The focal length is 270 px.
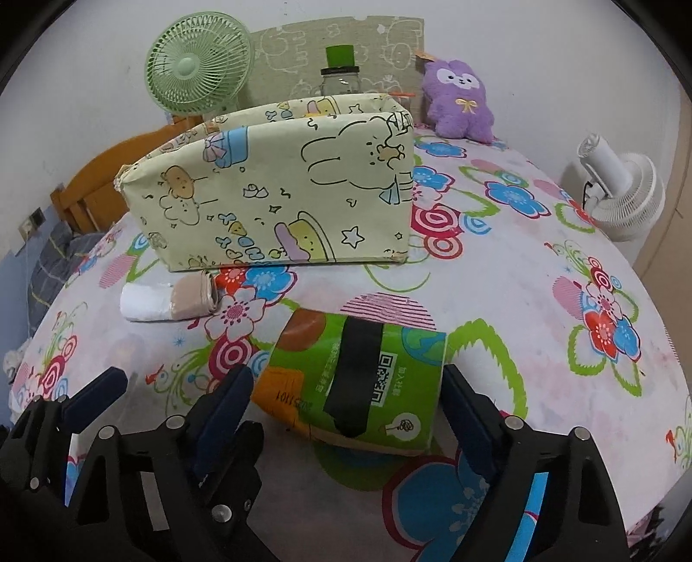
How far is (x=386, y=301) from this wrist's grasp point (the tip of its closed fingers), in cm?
4.8

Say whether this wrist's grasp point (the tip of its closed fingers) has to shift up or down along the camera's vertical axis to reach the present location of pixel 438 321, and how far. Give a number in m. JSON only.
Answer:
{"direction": "up", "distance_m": 0.022}

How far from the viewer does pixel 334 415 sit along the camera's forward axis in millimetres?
91

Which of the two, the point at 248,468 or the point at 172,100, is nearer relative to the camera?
the point at 248,468

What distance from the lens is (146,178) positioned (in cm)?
12.1

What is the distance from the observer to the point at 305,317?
122 mm

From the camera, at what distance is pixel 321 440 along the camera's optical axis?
9.3cm

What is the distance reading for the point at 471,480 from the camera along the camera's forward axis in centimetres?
8.3

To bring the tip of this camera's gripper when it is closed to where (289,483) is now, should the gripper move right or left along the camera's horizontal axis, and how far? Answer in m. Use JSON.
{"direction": "left", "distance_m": 0.024}

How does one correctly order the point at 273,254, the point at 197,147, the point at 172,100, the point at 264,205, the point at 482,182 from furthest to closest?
the point at 172,100
the point at 482,182
the point at 273,254
the point at 264,205
the point at 197,147

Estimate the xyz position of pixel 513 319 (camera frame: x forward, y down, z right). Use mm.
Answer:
(136, 14, 101)

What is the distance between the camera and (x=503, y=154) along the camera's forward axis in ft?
1.162

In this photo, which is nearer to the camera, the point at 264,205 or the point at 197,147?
the point at 197,147

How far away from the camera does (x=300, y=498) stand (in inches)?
3.37

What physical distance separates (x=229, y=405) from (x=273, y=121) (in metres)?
0.261

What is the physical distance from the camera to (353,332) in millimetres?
113

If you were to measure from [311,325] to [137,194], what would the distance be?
0.148 meters

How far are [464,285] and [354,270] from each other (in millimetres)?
72

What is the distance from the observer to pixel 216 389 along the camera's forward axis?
8.6cm

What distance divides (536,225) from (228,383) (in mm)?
273

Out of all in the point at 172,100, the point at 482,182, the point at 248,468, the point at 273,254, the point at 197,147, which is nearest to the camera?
the point at 248,468

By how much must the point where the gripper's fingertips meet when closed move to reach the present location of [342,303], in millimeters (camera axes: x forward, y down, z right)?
(27, -32, -2)

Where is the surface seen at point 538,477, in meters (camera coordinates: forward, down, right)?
(0.075, 0.083, 0.089)

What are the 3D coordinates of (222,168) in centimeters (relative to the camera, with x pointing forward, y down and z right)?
(12.4, -7.1, -6.7)

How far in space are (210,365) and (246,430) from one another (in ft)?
0.190

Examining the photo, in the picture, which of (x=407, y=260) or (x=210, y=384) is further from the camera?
(x=407, y=260)

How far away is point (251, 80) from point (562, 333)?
72.9 centimetres
